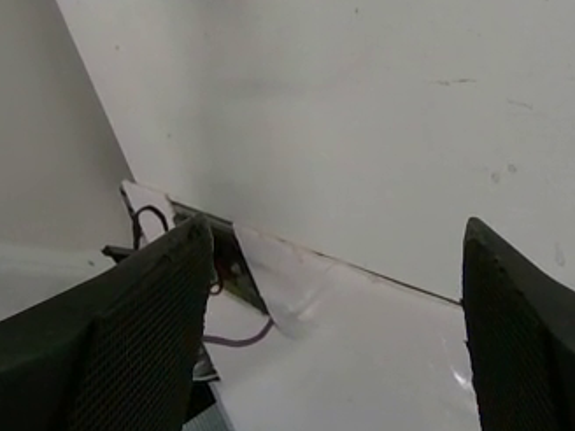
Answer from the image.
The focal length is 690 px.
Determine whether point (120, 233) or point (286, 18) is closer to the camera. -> point (286, 18)
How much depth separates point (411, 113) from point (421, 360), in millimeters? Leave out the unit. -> 137
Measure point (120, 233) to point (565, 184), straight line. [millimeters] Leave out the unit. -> 912
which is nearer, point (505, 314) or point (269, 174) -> point (505, 314)
